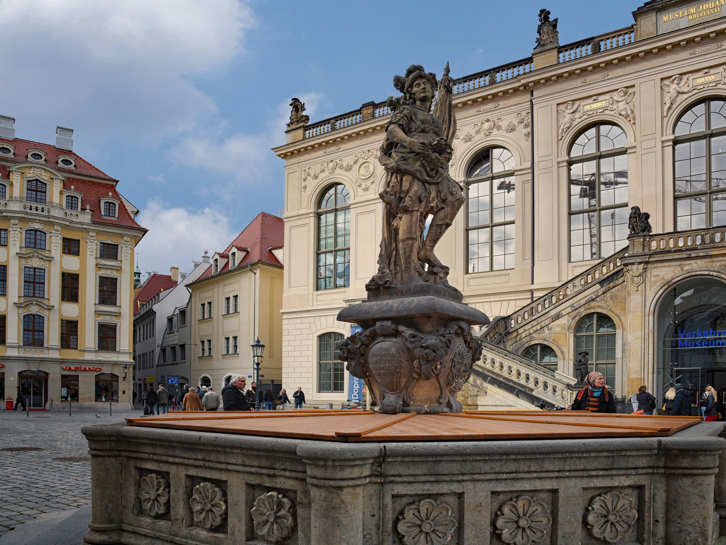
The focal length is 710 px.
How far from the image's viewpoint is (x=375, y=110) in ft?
114

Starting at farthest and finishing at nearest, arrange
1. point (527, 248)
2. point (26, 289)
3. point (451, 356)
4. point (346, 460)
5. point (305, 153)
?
point (26, 289) → point (305, 153) → point (527, 248) → point (451, 356) → point (346, 460)

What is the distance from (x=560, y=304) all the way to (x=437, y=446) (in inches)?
816

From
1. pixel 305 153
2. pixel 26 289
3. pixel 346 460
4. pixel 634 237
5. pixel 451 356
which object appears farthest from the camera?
pixel 26 289

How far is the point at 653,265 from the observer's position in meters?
21.5

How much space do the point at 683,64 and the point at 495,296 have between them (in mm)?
10954

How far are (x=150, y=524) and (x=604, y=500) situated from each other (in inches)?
114

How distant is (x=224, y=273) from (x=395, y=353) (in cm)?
4149

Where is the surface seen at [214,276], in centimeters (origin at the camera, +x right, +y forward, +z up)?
(-996, 4759, -25)

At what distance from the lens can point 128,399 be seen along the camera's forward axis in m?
47.4

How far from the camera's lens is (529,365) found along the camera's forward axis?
64.7ft

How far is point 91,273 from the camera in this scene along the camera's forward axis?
47.5 m

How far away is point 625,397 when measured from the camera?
71.0 ft

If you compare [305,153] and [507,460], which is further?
[305,153]

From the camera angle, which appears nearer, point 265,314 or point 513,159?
point 513,159

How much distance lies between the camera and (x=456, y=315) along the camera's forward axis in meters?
6.25

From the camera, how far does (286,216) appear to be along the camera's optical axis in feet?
124

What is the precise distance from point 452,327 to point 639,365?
17299 millimetres

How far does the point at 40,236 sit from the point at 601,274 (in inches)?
1431

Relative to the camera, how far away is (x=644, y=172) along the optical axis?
25.5 m

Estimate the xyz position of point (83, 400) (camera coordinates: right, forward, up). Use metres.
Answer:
(-17.73, 45.17, -8.15)

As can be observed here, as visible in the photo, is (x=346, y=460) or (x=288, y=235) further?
(x=288, y=235)

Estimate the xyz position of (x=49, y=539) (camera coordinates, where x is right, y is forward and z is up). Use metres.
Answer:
(-2.47, 5.60, -2.10)
